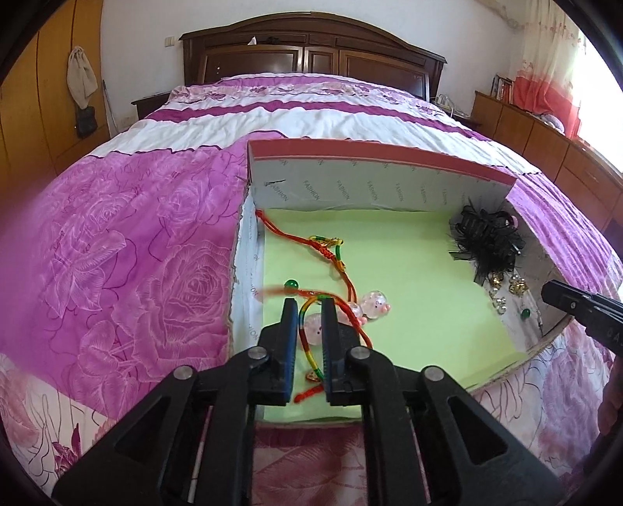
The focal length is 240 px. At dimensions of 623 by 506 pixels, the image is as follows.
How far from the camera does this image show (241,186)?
24.9 centimetres

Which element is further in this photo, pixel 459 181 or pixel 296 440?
pixel 459 181

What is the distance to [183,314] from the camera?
0.456 feet

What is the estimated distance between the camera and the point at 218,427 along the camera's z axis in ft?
0.149

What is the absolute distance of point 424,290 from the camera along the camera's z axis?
0.173 meters

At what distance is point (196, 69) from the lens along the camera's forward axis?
1247mm

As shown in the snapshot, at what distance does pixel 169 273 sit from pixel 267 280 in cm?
7.7

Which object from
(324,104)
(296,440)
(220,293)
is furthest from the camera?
(324,104)

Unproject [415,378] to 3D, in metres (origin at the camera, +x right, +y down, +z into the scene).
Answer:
(0.036, 0.043, 0.066)

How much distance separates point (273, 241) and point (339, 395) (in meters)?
0.153

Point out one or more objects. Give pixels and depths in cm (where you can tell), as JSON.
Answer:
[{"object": "rainbow cord bracelet", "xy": [303, 335]}, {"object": "dark headboard", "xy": [312, 58], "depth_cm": 128.0}, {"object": "pink rose quilt", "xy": [136, 253], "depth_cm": 16.7}, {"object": "shallow box", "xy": [351, 187], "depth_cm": 18.9}, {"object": "black feathered hair clip", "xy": [487, 238], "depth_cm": 18.9}, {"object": "loose green bead", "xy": [291, 284], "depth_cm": 16.8}]

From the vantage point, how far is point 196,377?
0.064m

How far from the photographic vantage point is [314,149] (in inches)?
6.30

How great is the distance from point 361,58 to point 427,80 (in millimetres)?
571

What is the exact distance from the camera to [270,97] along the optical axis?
793 millimetres

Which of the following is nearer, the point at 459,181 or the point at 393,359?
the point at 393,359

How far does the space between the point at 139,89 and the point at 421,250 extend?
89.03 inches

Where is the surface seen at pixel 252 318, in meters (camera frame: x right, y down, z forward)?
(-0.035, 0.044, 0.143)
